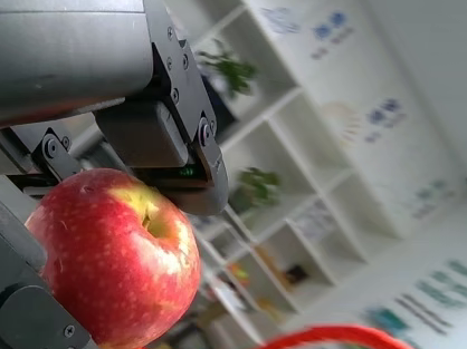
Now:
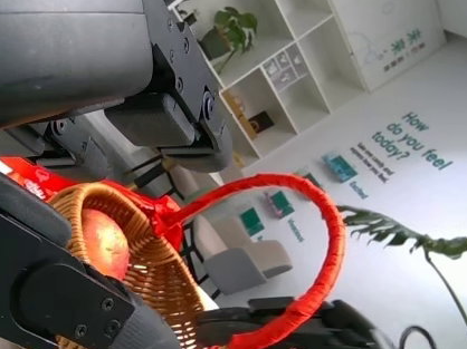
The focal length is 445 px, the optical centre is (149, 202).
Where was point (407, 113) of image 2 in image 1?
[450, 260]
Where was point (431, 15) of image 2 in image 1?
[451, 165]
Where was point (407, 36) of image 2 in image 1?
[430, 185]
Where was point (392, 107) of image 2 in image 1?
[433, 254]
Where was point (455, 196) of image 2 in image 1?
out of view
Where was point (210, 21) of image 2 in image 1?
[234, 180]
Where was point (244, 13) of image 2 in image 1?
[267, 172]
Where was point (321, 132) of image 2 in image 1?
[360, 283]
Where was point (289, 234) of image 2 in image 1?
out of view
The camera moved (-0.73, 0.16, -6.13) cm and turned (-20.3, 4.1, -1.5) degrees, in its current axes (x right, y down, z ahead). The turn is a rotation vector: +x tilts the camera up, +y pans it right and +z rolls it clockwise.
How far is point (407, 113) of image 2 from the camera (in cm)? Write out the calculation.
Same point in image 1: (450, 260)
Lens distortion: small
With the camera's turn undone = (450, 260) rotated by (20.3, -4.1, 1.5) degrees = (410, 109)
Shift in y = 109 − 113 = -4 px, too small to triangulate
Depth ≈ 342.5 cm
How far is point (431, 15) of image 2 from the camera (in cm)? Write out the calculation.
Same point in image 1: (451, 165)
Lens distortion: too large to triangulate
Depth ≈ 352.3 cm
